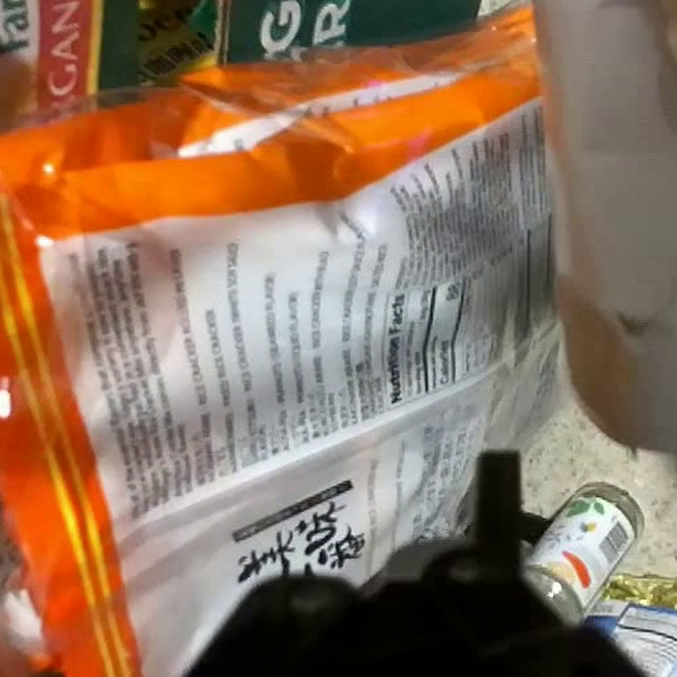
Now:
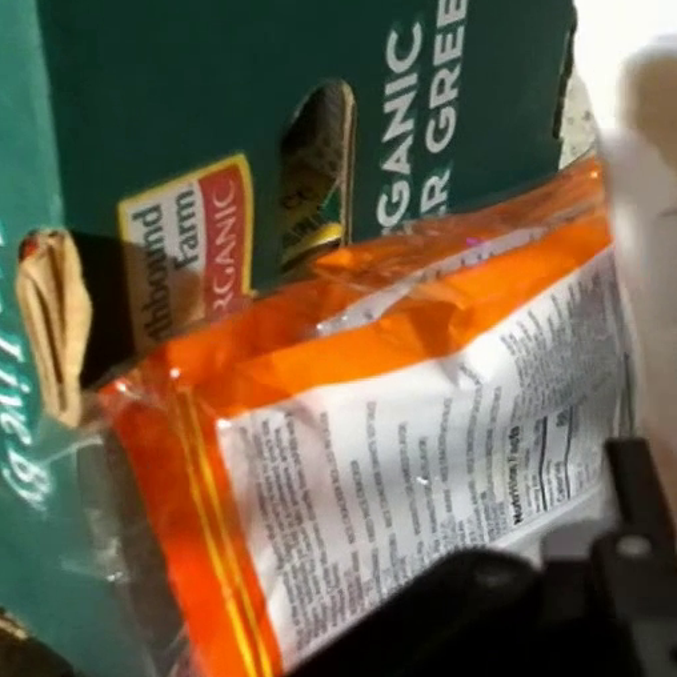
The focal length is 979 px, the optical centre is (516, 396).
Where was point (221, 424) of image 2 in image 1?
[44, 245]
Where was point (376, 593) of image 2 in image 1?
[229, 463]
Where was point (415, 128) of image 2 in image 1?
out of view
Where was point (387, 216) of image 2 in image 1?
[272, 40]
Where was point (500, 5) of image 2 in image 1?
out of view
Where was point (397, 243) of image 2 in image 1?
[281, 69]
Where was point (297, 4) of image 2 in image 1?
out of view
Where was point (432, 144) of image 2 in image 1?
out of view
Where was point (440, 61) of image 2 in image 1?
out of view
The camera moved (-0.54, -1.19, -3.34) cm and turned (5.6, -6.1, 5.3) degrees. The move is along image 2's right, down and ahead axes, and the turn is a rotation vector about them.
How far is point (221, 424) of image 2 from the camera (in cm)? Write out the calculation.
Same point in image 1: (44, 245)
Lens distortion: small
Corrected for the turn = (44, 245) rotated by (-5.6, 6.1, -5.3) degrees = (163, 383)
Parallax in x = 163 - 221 = -58 px
Pixels from centre = 163 - 516 = -353 px
Depth = (focal length * move right - pixels from centre * move ahead) / parallax = (979 * (-0.54) - (-353) * (-3.34)) / (-58) = (-528.66 - 1179.02) / (-58) = -1707.68 / (-58) = 29.4 cm
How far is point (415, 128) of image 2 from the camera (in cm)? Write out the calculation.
Same point in image 1: out of view, so can't triangulate
Estimated depth: about 38.7 cm
